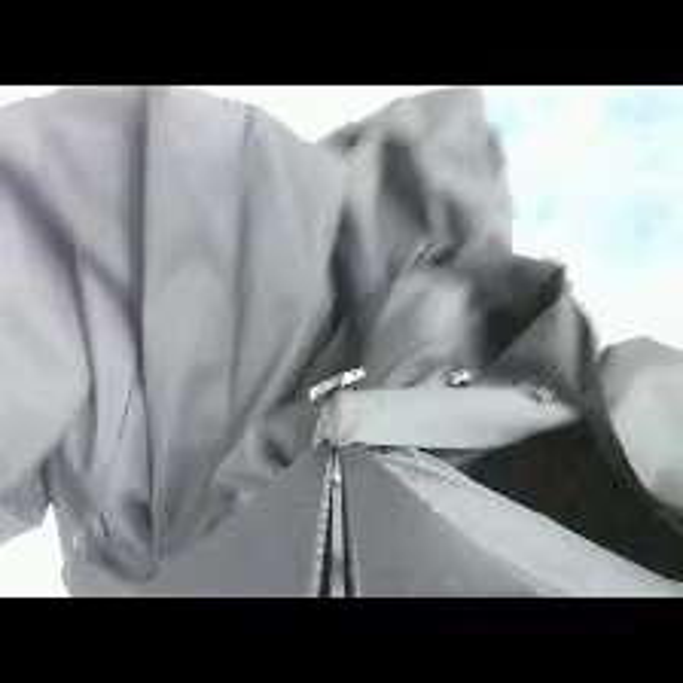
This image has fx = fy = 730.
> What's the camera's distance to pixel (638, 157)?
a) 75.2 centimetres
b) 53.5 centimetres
b
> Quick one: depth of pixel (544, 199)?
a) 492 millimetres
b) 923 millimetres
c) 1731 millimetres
a
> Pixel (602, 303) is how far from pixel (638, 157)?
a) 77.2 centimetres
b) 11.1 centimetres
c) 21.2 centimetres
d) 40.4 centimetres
b
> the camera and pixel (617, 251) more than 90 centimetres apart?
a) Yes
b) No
b
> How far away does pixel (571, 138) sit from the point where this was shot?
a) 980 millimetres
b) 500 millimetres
b
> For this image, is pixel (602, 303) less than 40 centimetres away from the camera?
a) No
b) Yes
a
